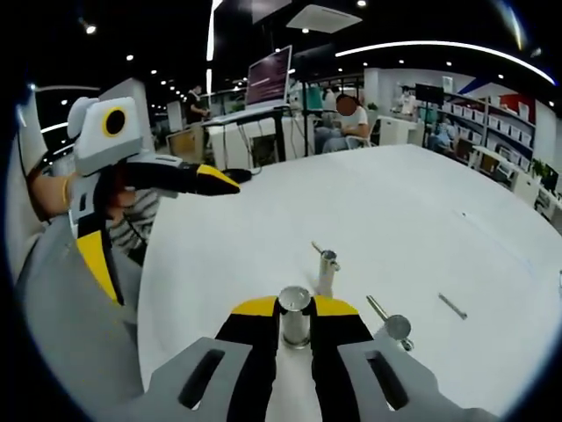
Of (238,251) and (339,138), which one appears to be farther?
(339,138)

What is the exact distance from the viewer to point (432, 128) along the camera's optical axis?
2700 millimetres

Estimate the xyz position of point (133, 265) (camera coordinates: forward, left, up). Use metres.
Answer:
(0.209, 0.248, -0.080)

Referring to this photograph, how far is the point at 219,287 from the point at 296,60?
208.6cm

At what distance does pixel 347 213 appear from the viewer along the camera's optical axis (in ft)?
1.011

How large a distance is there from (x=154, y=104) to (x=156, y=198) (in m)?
4.865

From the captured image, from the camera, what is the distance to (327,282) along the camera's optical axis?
6.35 inches

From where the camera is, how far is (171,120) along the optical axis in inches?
152.16

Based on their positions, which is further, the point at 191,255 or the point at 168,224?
the point at 168,224

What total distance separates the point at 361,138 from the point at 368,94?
4412 millimetres

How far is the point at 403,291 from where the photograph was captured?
16.9 cm

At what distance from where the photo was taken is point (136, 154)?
14.8 centimetres

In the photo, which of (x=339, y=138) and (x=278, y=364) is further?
(x=339, y=138)

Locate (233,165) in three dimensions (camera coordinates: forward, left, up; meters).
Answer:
(1.915, 0.623, 0.532)

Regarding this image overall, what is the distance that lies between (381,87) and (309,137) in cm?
456.4

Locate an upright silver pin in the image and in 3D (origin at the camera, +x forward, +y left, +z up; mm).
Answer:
(294,328), at (114, -3, -80)

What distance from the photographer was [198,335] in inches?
5.60

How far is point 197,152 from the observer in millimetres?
3169
